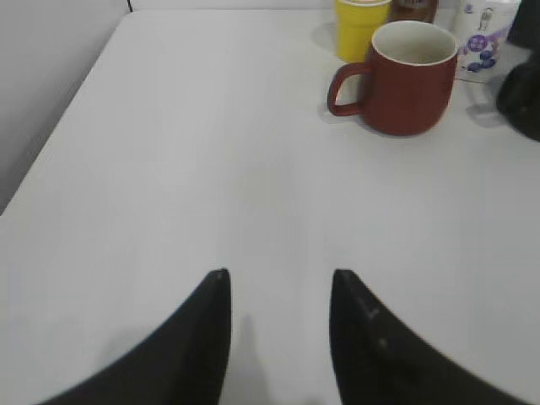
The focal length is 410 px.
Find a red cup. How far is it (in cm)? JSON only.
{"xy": [409, 67], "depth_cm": 36.6}
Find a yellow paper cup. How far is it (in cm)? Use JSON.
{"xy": [359, 17], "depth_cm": 46.0}
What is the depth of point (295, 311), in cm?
29.8
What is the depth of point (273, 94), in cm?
47.1
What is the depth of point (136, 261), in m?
0.33
